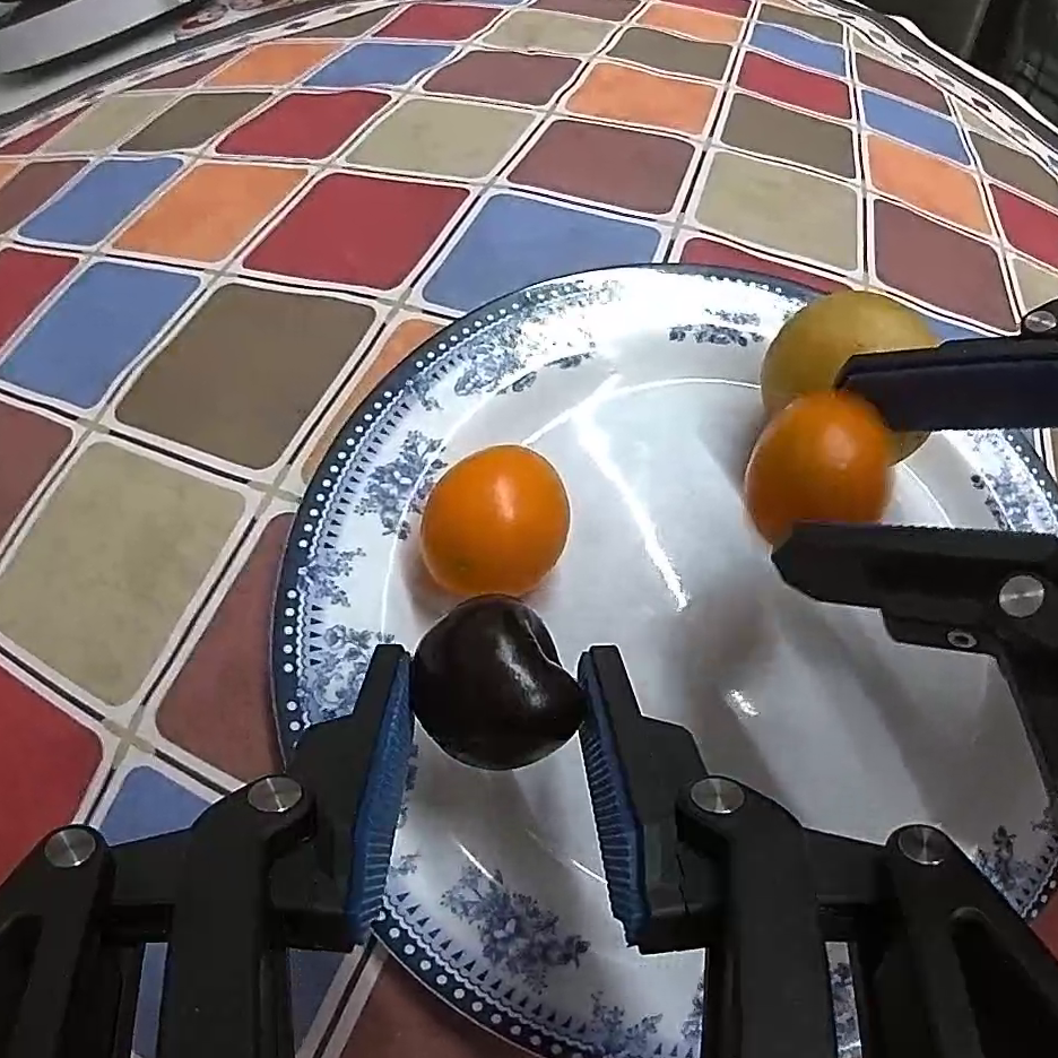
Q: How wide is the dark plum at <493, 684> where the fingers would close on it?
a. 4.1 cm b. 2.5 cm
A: b. 2.5 cm
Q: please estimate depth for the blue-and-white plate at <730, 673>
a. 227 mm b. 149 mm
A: b. 149 mm
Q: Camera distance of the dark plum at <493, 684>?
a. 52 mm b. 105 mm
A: b. 105 mm
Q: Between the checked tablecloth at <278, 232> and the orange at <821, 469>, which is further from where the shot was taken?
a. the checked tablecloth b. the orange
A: a. the checked tablecloth
